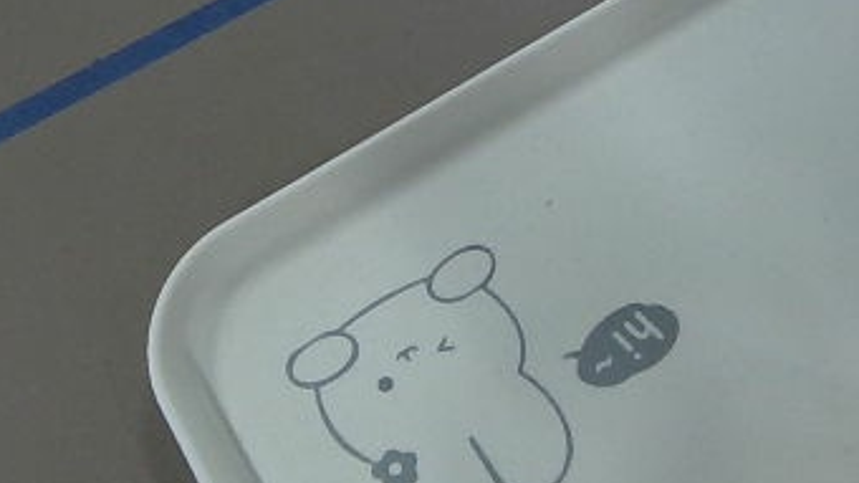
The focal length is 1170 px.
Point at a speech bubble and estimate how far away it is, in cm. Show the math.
Location: (635, 335)
Edge pixels: (580, 374), (670, 314)
Size in pixels = √((670 - 580)² + (374 - 314)²) = 108 px
Actual size ≈ 2.7 cm
Distance from the camera = focal length × actual size / size in pixels = 1170 × 2.7 / 108 = 29.2 cm
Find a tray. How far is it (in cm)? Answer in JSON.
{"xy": [589, 367], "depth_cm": 28.6}
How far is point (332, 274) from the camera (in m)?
0.304
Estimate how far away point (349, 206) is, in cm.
31.2
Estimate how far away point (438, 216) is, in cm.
31.0
